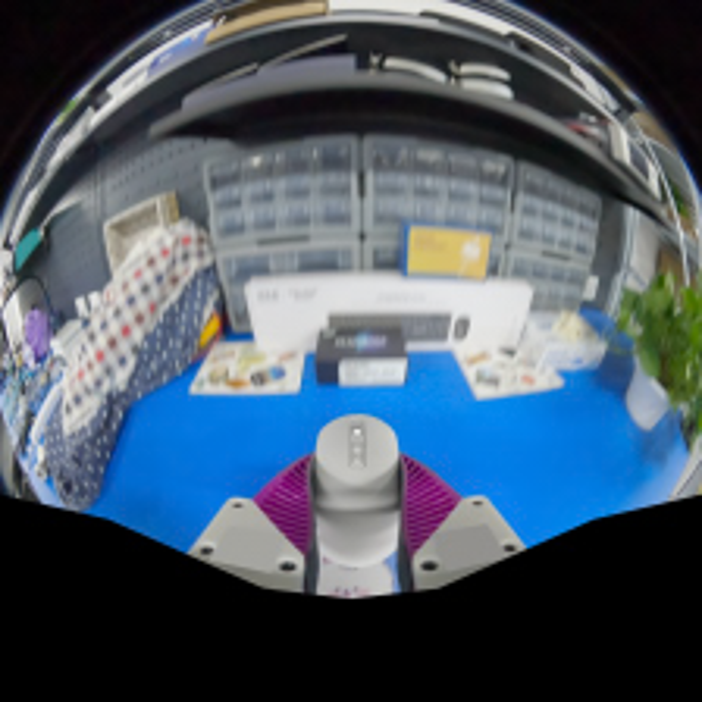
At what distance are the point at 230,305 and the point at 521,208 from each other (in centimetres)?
62.0

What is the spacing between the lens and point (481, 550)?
6.1 centimetres

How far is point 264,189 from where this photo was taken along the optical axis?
1.323 ft

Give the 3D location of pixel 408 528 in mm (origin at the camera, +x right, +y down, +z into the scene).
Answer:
(21, 64, 82)

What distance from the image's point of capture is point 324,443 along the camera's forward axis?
13.8 centimetres

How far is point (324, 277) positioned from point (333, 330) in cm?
9.3

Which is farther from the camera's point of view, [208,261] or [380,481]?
[208,261]

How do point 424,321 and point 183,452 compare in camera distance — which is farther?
point 424,321

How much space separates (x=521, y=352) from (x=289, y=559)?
1.867 ft

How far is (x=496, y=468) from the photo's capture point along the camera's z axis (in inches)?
11.60

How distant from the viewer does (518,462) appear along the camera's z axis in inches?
11.64

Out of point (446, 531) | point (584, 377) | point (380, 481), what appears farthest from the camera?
point (584, 377)

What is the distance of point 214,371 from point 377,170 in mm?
461

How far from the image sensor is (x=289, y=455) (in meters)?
0.330

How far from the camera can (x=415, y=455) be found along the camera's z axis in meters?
0.326

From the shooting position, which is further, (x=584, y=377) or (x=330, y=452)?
(x=584, y=377)

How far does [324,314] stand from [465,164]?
0.372 metres

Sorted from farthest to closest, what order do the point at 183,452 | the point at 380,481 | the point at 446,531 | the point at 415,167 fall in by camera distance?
the point at 415,167, the point at 183,452, the point at 380,481, the point at 446,531

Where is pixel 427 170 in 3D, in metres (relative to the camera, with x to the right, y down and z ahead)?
(0.128, -0.301, 0.375)

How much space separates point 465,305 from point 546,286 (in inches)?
10.05

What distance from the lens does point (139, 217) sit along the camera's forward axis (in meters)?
0.504

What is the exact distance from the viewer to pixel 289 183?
398 mm

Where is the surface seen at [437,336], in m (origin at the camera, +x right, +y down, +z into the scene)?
(0.158, -0.024, 0.490)
